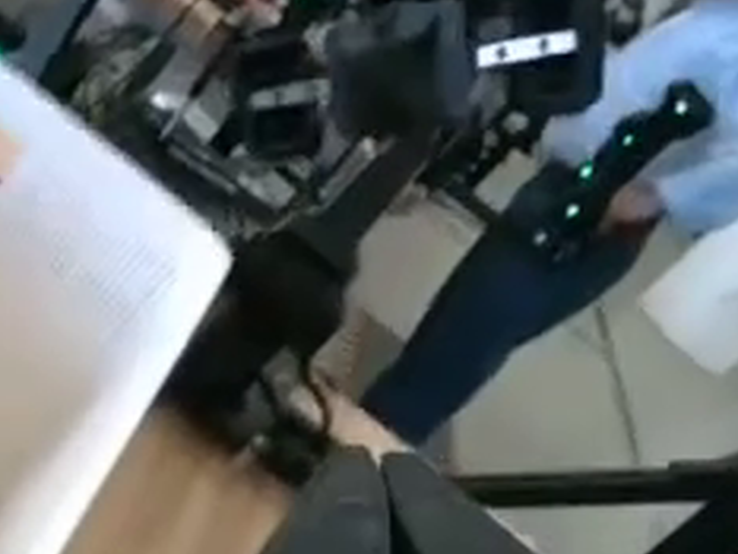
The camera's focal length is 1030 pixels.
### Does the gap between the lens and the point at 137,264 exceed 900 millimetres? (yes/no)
No.

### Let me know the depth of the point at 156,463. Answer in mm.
Depth: 701 millimetres.

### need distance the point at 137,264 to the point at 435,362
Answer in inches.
Close to 65.2 inches.

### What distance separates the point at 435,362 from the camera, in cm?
It's roughly 209.2 centimetres from the lens.

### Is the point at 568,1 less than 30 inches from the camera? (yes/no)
Yes.

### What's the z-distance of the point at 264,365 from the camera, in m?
Somewhere near 0.782 metres.

